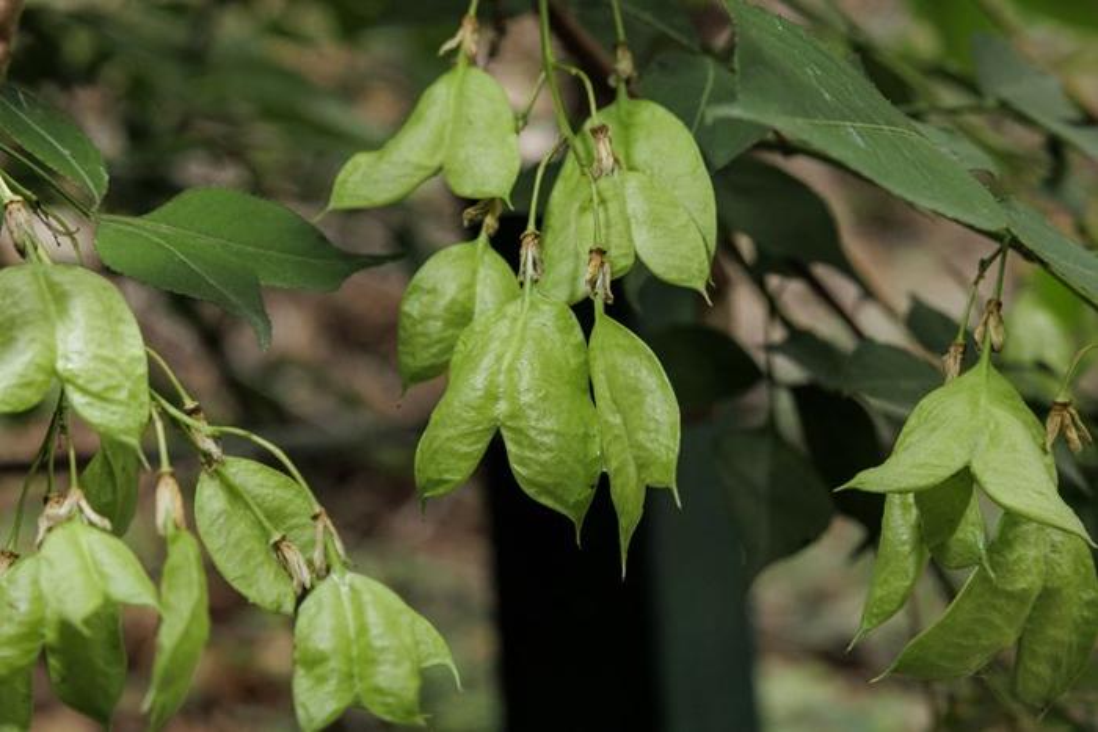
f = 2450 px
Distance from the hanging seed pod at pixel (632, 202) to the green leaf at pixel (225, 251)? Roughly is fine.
approximately 4 in

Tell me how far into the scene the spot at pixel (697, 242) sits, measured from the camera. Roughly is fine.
approximately 19 in

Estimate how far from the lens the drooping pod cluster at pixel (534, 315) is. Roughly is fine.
approximately 19 in

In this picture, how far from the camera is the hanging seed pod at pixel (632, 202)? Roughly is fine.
approximately 19 in

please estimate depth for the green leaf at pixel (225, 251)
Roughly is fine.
approximately 21 in

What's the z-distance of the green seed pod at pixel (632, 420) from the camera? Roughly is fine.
approximately 19 in

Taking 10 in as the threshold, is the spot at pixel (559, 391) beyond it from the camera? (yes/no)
yes

